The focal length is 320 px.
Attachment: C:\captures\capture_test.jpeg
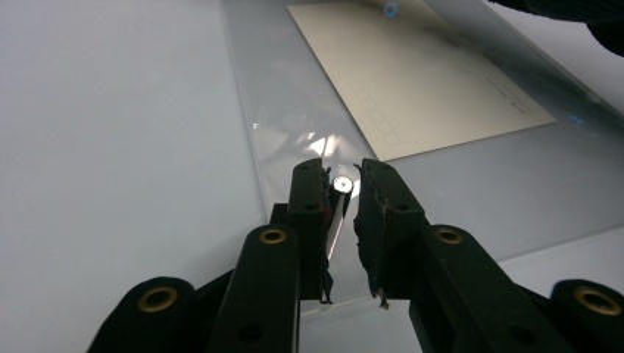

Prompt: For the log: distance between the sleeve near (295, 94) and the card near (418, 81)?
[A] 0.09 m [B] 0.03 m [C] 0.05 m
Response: A

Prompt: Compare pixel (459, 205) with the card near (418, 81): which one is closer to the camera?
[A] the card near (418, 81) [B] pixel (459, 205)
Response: B

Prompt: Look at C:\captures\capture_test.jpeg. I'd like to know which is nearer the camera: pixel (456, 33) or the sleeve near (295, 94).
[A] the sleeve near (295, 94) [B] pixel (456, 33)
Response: A

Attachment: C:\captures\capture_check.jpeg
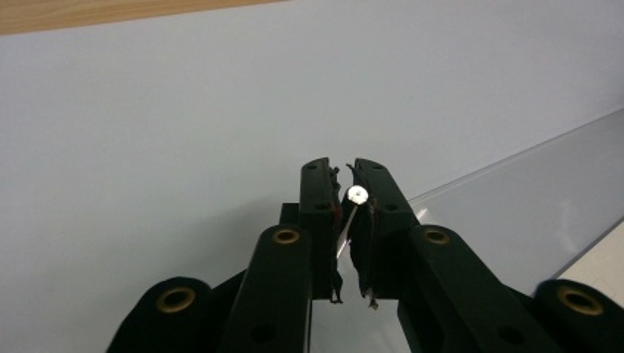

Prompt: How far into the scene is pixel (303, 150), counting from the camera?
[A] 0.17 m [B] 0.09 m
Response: A

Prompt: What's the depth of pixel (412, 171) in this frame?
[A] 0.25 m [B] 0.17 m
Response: B

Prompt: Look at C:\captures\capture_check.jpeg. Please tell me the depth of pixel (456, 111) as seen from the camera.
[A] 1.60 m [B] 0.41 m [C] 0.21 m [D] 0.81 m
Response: C

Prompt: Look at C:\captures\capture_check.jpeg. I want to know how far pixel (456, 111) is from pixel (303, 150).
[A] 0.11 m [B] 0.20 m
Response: A

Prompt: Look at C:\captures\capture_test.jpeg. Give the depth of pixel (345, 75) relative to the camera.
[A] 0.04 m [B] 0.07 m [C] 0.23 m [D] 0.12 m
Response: C

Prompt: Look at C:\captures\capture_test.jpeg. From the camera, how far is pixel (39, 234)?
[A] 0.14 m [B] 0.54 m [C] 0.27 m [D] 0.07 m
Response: A

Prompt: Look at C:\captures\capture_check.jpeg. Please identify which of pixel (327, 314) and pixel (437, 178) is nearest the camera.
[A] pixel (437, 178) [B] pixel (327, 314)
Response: B

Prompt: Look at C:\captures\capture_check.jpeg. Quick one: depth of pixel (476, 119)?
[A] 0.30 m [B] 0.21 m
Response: B

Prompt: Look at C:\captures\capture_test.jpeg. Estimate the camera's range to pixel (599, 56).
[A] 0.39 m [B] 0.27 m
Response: B

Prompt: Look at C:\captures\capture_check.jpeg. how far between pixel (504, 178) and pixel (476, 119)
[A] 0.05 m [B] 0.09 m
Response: A

